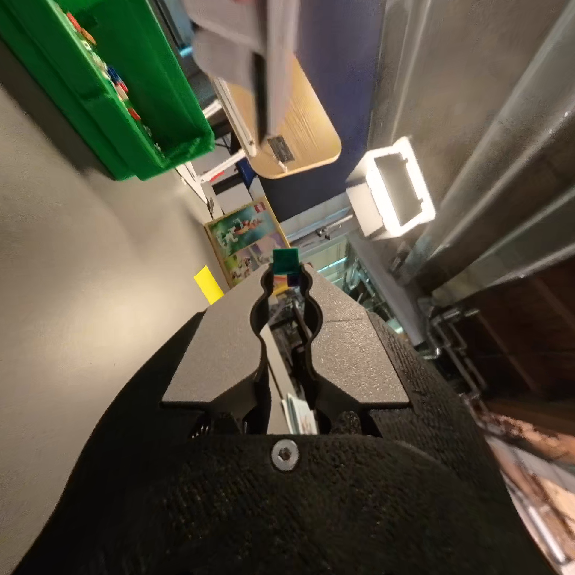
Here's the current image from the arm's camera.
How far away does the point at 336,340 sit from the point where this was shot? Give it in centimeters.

About 8.3 cm.

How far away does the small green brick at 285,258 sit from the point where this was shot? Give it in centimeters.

About 14.9 cm.

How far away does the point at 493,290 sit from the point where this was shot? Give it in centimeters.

About 346.0 cm.

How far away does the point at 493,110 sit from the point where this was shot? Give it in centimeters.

About 223.4 cm.

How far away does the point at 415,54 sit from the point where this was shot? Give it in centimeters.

About 229.7 cm.

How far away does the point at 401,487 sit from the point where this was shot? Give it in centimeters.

About 4.5 cm.

